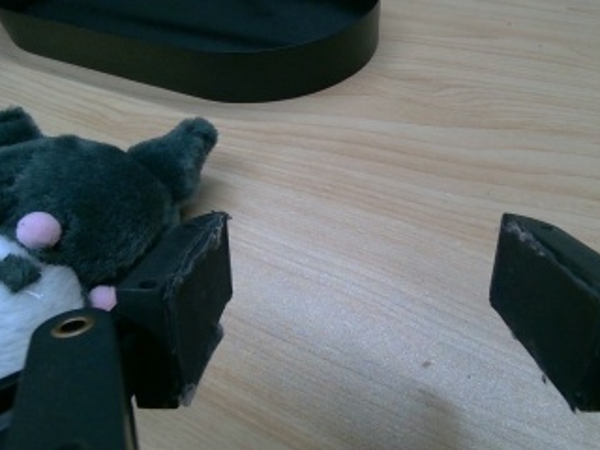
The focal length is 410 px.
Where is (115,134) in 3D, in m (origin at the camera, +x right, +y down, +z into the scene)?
(-0.096, -0.048, 0.219)

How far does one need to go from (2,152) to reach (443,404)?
155 mm

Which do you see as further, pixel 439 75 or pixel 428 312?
pixel 439 75

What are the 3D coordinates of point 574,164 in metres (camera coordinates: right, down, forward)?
(0.124, -0.028, 0.176)

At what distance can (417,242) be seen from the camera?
157 millimetres

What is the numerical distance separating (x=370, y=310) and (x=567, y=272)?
77 millimetres

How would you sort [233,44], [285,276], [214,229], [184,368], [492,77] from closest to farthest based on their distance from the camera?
[184,368] → [214,229] → [285,276] → [492,77] → [233,44]

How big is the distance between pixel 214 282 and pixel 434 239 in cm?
9.8

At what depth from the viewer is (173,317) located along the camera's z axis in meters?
0.070

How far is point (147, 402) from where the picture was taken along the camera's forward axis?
0.236ft

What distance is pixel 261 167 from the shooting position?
192 mm

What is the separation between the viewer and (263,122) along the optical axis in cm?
21.5

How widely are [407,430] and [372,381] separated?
1.7 cm

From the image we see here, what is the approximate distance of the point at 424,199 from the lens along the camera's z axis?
17.1cm

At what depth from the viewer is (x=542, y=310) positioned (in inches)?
3.05

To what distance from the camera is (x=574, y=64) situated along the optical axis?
226mm
